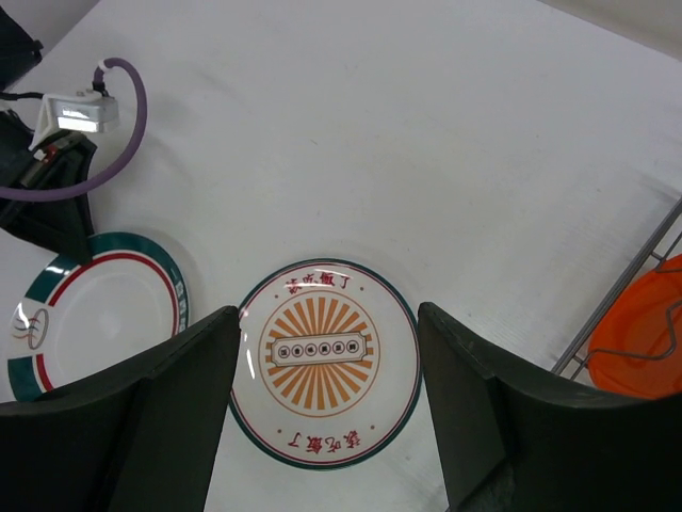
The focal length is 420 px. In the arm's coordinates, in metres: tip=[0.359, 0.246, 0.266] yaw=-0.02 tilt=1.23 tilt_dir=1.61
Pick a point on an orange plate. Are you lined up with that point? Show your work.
Orange plate: pixel (639, 341)
Going straight down, the gripper lands at: (378, 372)
Error right in the image ~ 0.192 m
Error up in the image ~ 0.013 m
Image right, in the arm's axes = (cos(yaw), sin(yaw)) = (cos(-0.02), sin(-0.02)) = (1.000, -0.020)
Image up, in the arm's axes = (-sin(yaw), cos(yaw)) = (0.020, 1.000)
Move = error right * image right + error up * image up = 0.192 * (1.000, -0.020) + 0.013 * (0.020, 1.000) = (0.192, 0.009) m
Target = tip + move = (0.359, 0.246) + (0.192, 0.009) = (0.551, 0.255) m
Distance to move = sqrt(0.192**2 + 0.009**2) = 0.192 m
Lined up (within 0.02 m)? 0.192 >= 0.02, so no
